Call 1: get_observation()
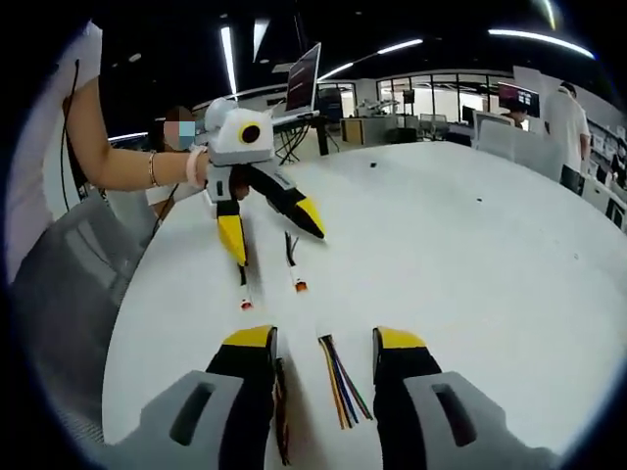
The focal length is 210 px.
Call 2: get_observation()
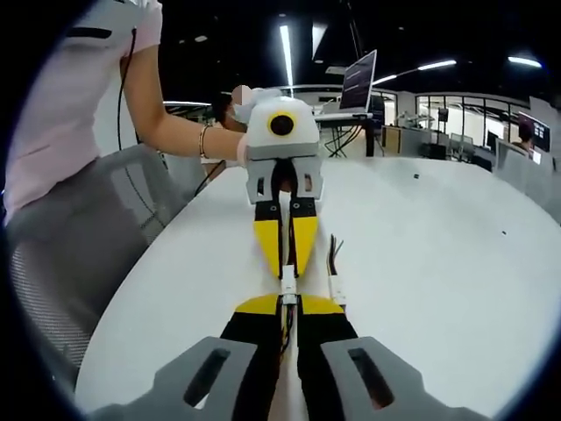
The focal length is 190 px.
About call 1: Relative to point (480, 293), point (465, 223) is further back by 3.5 inches.
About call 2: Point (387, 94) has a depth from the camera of 168.2 inches.
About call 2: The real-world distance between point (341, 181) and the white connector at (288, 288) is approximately 11.8 inches.
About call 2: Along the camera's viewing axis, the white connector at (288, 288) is 5.1 inches out.
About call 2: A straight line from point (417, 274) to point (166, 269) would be 10.8 inches long.
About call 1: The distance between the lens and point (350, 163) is 21.1 inches.
